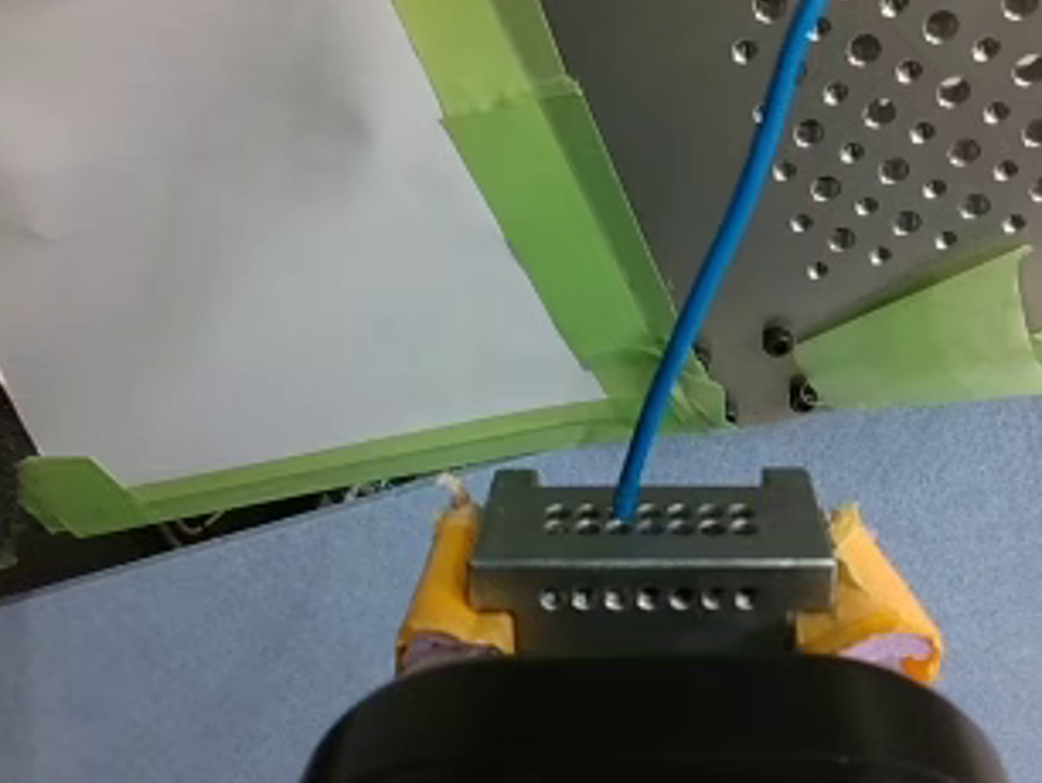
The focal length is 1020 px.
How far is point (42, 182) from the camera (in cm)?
35.7
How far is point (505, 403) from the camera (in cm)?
40.8
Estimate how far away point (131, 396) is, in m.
0.43
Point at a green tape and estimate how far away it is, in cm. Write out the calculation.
Pixel: (941, 348)
Edges: (814, 385), (1023, 324)
Size in the image = √((1023 - 814)² + (385 - 324)²) = 218 px
Real size ≈ 7.3 cm
Depth = focal length · real size / size in the image = 1020 · 7.3 / 218 = 34.2 cm
